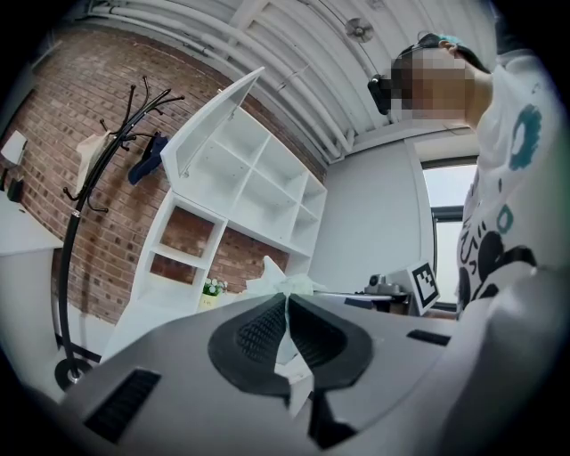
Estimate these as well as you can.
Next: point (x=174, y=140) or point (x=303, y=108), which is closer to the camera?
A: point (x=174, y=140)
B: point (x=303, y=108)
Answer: A
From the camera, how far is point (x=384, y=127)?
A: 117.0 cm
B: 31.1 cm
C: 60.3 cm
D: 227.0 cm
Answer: A
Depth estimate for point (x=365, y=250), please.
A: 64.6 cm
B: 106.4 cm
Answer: B
